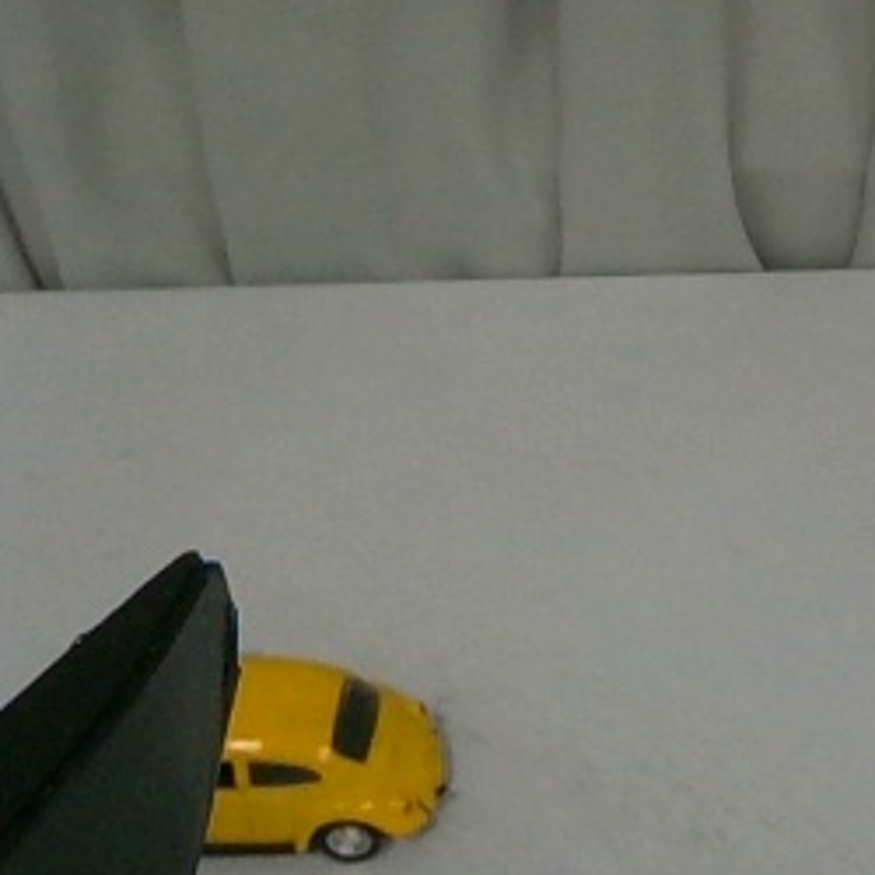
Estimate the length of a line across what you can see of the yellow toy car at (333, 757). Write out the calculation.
Physical size ~ 4.6 cm
Endpoints: (322, 852), (344, 675)
Size in the image = sqrt((344 - 322)**2 + (852 - 675)**2) = 178 px
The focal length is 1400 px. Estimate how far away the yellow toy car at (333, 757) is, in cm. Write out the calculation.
Distance = focal length * physical size / size in the image = 1400 * 4.6 / 178 = 36.2 cm
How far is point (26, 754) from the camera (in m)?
0.077
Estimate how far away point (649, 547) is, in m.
0.481
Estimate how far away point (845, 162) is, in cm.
55.7
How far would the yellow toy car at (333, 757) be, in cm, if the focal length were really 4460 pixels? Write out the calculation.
Distance = focal length * physical size / size in the image = 4460 * 4.6 / 178 = 115.3 cm
